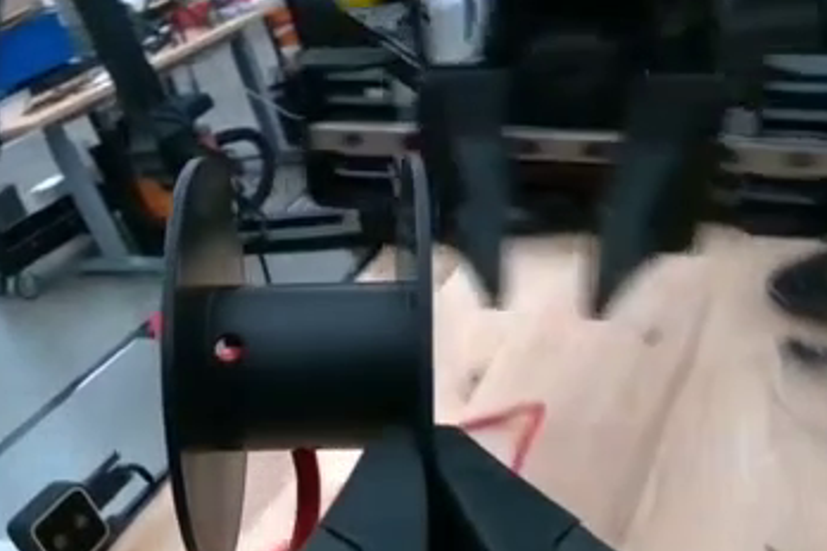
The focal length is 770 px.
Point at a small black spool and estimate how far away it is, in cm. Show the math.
Pixel: (293, 359)
Endpoints: (162, 370), (431, 370)
Apparent size = 431 - 162 = 269 px
Physical size ~ 3.9 cm
Distance = focal length * physical size / apparent size = 770 * 3.9 / 269 = 11.2 cm
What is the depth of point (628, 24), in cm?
23.9
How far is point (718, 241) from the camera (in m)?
0.58
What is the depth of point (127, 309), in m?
3.10
